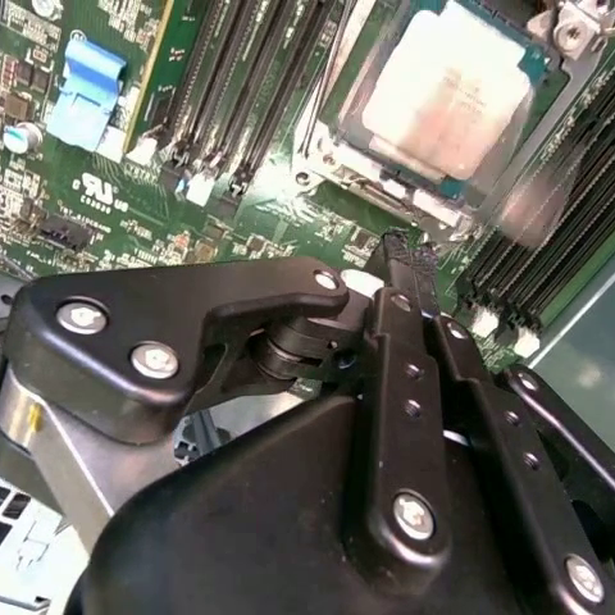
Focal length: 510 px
Judging from the image, the blue connector at (90, 95) is about thirty-two millimetres long.
